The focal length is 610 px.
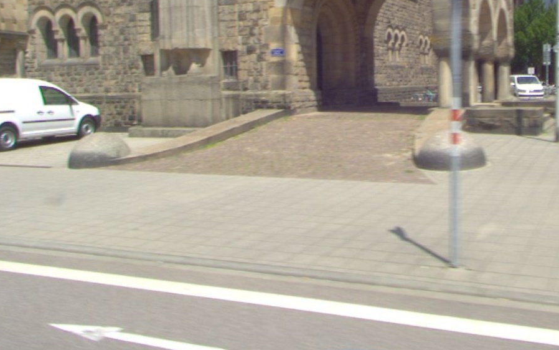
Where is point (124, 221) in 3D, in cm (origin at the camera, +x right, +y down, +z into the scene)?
(-187, 52, 792)

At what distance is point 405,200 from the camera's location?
8.21 metres

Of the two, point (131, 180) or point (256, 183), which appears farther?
point (131, 180)

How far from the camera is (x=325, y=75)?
71.9 ft

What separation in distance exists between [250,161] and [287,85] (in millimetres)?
5739

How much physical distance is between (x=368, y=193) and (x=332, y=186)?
821 mm

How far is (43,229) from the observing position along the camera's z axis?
25.5 feet

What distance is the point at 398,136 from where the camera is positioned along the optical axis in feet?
45.7

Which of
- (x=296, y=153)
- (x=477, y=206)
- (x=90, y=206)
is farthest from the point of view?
(x=296, y=153)

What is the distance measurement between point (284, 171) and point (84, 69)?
12.8 meters

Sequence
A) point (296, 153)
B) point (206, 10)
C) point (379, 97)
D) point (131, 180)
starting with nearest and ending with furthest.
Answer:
point (131, 180), point (296, 153), point (206, 10), point (379, 97)

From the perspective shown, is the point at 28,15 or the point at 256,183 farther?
the point at 28,15

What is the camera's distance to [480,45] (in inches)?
613

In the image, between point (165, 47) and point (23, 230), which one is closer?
point (23, 230)

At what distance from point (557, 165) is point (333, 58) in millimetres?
12441

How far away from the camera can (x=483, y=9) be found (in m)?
17.2

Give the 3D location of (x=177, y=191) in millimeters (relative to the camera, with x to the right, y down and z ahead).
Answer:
(-1540, 225, 9751)

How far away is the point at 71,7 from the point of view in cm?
2158

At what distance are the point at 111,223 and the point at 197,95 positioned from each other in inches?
439

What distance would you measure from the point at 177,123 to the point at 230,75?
82.6 inches

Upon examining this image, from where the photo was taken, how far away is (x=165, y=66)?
782 inches

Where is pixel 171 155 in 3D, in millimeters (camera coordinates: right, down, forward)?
(-2294, -433, 13715)

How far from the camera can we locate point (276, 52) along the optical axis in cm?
1776
